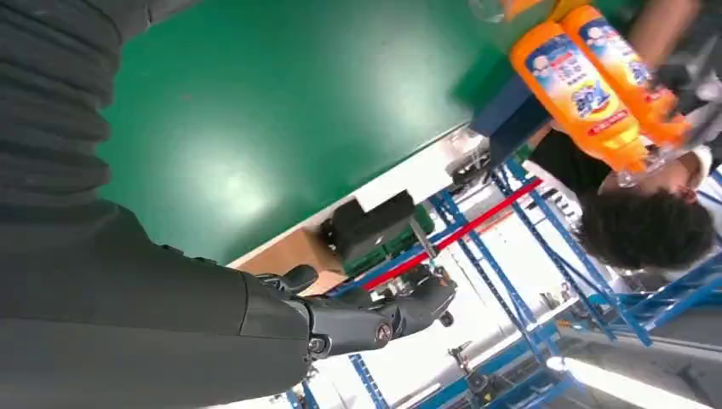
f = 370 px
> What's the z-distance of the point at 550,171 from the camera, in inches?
41.7
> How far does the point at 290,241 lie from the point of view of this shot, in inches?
36.2
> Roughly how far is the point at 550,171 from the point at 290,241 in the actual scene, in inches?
29.9
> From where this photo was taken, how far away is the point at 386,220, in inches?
36.7
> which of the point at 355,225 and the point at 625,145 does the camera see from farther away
point at 355,225
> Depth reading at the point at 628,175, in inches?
21.9
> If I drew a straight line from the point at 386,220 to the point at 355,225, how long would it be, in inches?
3.2
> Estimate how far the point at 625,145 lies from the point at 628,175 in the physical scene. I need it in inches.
1.9
